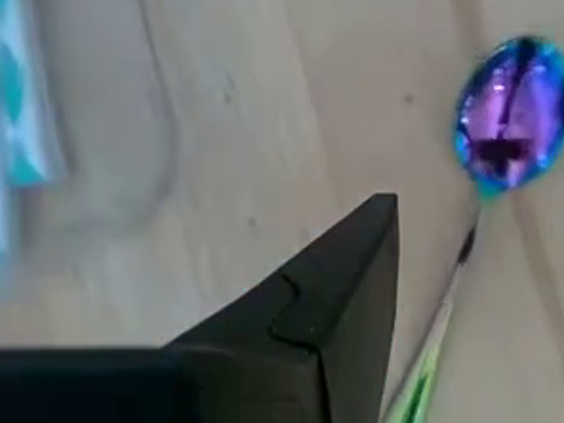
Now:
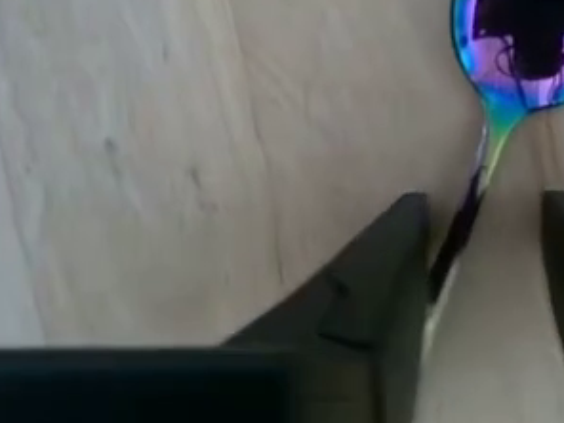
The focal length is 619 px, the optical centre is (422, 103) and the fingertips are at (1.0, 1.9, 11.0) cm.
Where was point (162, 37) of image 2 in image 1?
[280, 152]
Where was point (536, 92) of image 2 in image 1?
[510, 176]
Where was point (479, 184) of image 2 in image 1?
[475, 235]
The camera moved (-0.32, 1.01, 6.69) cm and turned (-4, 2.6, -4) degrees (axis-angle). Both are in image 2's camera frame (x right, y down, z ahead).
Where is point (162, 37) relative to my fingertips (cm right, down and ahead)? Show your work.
Match in image 1: (280, 152)
Lens distortion: small
Corrected for the turn = (280, 152) rotated by (4, -2.6, 4) degrees = (249, 98)
Parallax in x = 249 - 162 = 87 px
Pixels from centre = 249 - 422 = -173 px
Depth = (focal length × move right - pixels from centre × move ahead) / parallax = (619 × (-0.32) - (-173) × 6.69) / 87 = (-198.08 - (-1157.37)) / 87 = 959.29 / 87 = 11.0 cm
Right of the camera = (x - centre x) × depth / focal length = (162 - 422) × 11.0 / 619 = -4.6 cm
Down from the camera = (y - centre y) × depth / focal length = (37 - 103) × 11.0 / 619 = -1.2 cm
From the fingertips = (right, down, depth) - fingertips = (-4.6, -1.2, 11.0) - (1.0, 1.9, 11.0) = (-5.6, -3.1, 0.0) cm
Between the fingers? no
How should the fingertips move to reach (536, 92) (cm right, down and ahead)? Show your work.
Match in image 1: (510, 176)
Lens distortion: small
Corrected for the turn = (510, 176) rotated by (4, -2.6, 4) degrees = (477, 137)
Parallax in x = 477 - 536 = -59 px
Pixels from centre = 477 - 422 = 55 px
Depth = (focal length × move right - pixels from centre × move ahead) / parallax = (619 × (-0.32) - 55 × 6.69) / (-59) = (-198.08 - 367.95) / (-59) = -566.03 / (-59) = 9.6 cm
Right of the camera = (x - centre x) × depth / focal length = (536 - 422) × 9.6 / 619 = 1.8 cm
Down from the camera = (y - centre y) × depth / focal length = (92 - 103) × 9.6 / 619 = -0.2 cm
From the fingertips = (right, down, depth) - fingertips = (1.8, -0.2, 9.6) - (1.0, 1.9, 11.0) = (0.8, -2.1, -1.4) cm
Between the fingers? no
